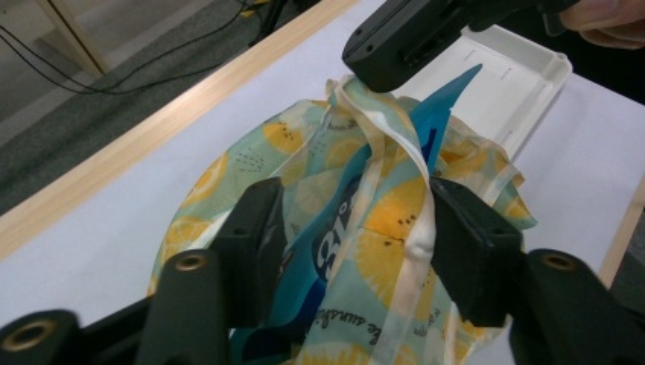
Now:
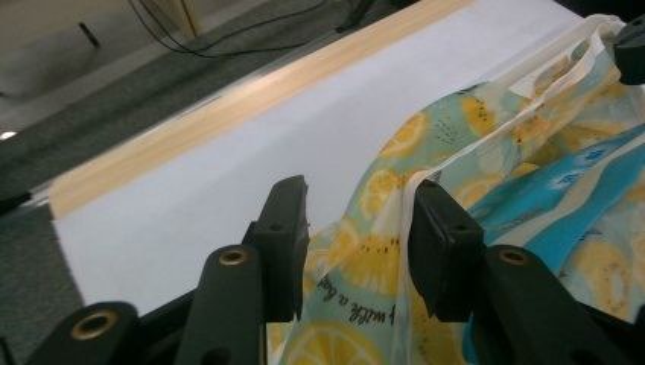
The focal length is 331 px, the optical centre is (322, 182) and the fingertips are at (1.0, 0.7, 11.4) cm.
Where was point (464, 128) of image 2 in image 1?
[271, 152]
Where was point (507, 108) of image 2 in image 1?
[311, 121]
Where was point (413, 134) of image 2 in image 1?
[211, 176]
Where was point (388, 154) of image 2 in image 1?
[188, 201]
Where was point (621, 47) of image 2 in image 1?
[351, 61]
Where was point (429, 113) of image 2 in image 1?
[233, 150]
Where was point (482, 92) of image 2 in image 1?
[287, 113]
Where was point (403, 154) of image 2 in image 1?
[204, 197]
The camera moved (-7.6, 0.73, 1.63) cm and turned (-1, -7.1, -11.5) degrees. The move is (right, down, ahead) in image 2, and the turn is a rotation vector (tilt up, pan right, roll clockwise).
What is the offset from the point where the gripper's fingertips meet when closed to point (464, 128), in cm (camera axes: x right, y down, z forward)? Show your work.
Same point in image 1: (271, 152)
Lens distortion: small
With the camera's turn undone = (271, 152) rotated by (1, 7.1, 11.5) degrees = (320, 141)
Shift in x = 320 − 464 = -144 px
Pixels from centre = 320 − 322 = -2 px
Depth = (focal length × move right − pixels from centre × move ahead) / shift = (331 × (-7.6) − (-2) × 1.63) / (-144) = (-2515.6 − (-3.26)) / (-144) = -2512.34 / (-144) = 17.4 cm
Right of the camera = (x − centre x) × depth / focal length = (464 − 322) × 17.4 / 331 = 7.5 cm
Down from the camera = (y − centre y) × depth / focal length = (128 − 182) × 17.4 / 331 = -2.8 cm
From the fingertips = (right, down, depth) − fingertips = (7.5, -2.8, 17.4) − (1.0, 0.7, 11.4) = (6.5, -3.5, 6.0) cm
Between the fingers? no
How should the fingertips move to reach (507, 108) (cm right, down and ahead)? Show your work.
Same point in image 1: (311, 121)
Lens distortion: small
With the camera's turn undone = (311, 121) rotated by (1, 7.1, 11.5) degrees = (365, 118)
Shift in x = 365 − 507 = -142 px
Pixels from centre = 365 − 322 = 43 px
Depth = (focal length × move right − pixels from centre × move ahead) / shift = (331 × (-7.6) − 43 × 1.63) / (-142) = (-2515.6 − 70.09) / (-142) = -2585.69 / (-142) = 18.2 cm
Right of the camera = (x − centre x) × depth / focal length = (507 − 322) × 18.2 / 331 = 10.2 cm
Down from the camera = (y − centre y) × depth / focal length = (108 − 182) × 18.2 / 331 = -4.1 cm
From the fingertips = (right, down, depth) − fingertips = (10.2, -4.1, 18.2) − (1.0, 0.7, 11.4) = (9.2, -4.8, 6.8) cm
Between the fingers? no
